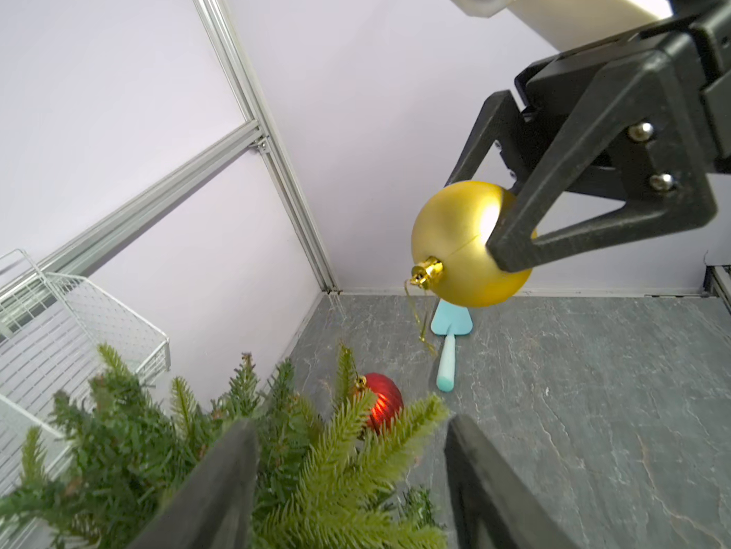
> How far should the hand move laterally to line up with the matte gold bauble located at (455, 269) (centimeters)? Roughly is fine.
Right: 4 centimeters
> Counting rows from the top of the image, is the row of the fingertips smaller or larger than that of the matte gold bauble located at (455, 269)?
Larger
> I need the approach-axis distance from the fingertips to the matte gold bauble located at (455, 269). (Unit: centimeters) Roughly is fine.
5 centimeters
